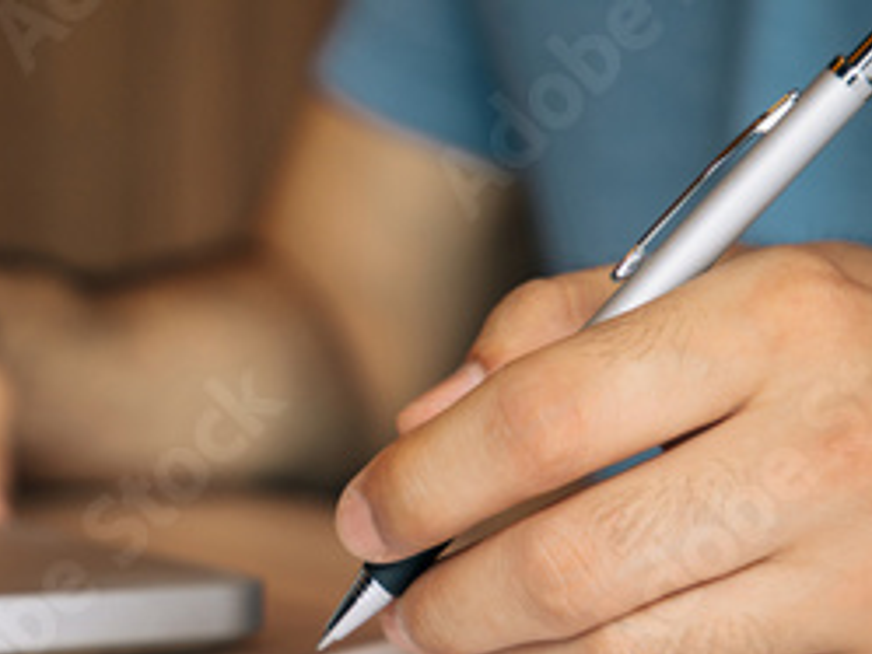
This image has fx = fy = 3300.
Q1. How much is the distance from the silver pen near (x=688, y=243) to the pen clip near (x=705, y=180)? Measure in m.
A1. 0.019 m

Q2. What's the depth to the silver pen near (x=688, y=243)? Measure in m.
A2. 0.511 m

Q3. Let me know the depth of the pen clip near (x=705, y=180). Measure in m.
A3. 0.525 m

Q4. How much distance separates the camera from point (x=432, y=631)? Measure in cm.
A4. 51.0 cm

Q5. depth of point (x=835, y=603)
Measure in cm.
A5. 49.5 cm

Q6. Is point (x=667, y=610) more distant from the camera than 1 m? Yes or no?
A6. No

